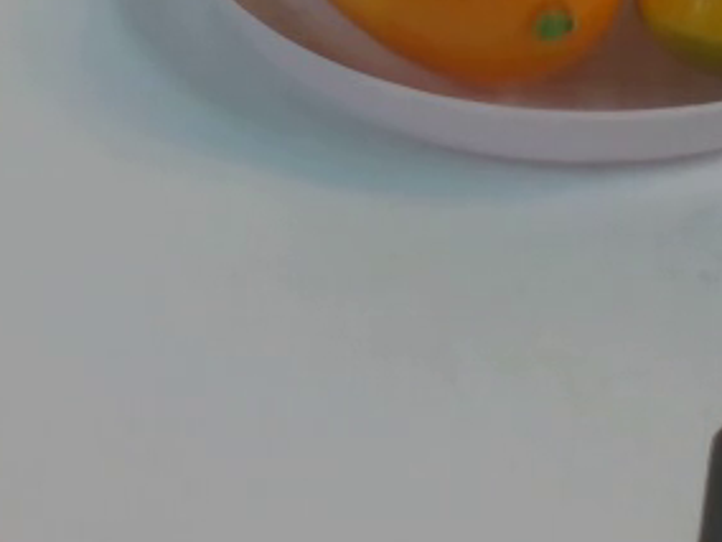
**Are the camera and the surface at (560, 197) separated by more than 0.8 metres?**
no

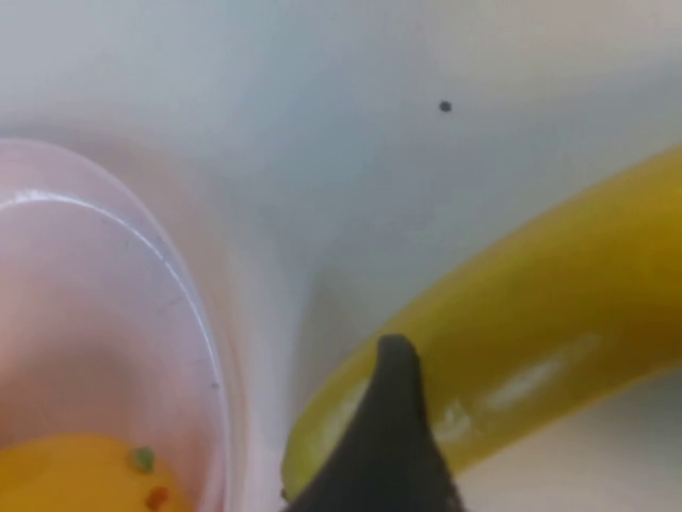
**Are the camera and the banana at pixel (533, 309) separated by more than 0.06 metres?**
yes

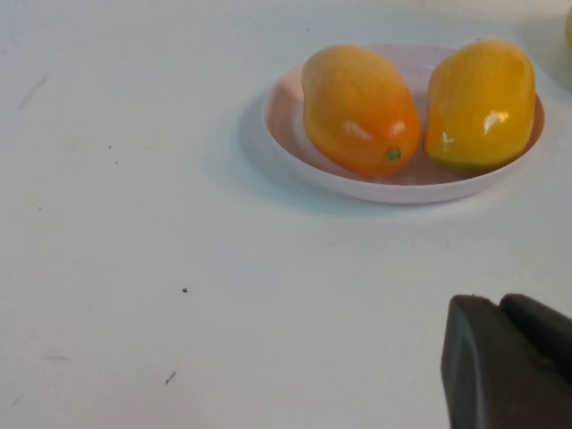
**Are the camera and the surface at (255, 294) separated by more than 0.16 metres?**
yes

